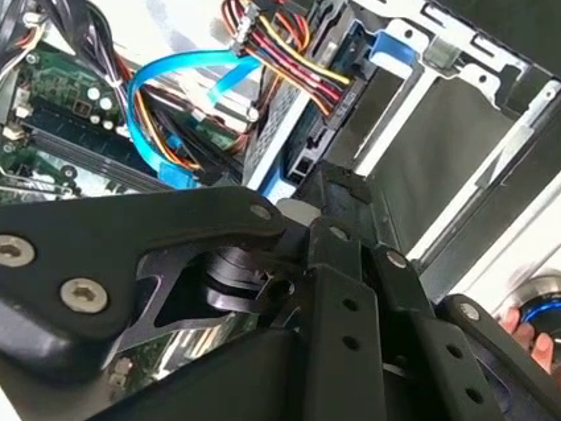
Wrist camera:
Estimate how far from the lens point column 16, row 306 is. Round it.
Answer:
0.07 metres
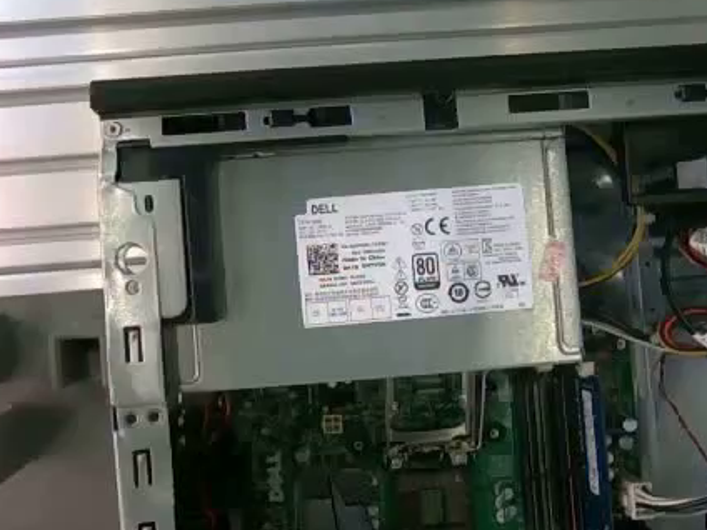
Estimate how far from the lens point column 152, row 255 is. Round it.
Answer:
0.20 metres
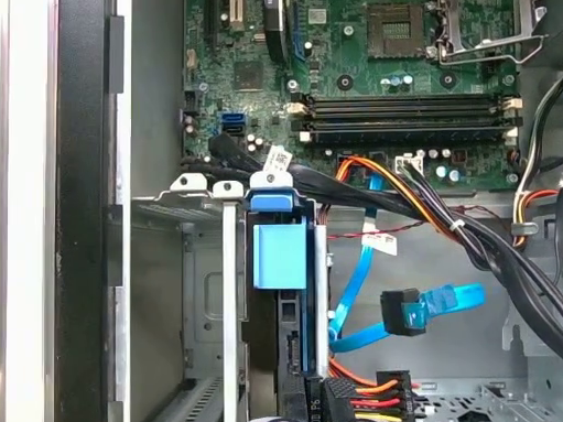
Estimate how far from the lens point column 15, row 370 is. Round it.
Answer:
0.34 metres
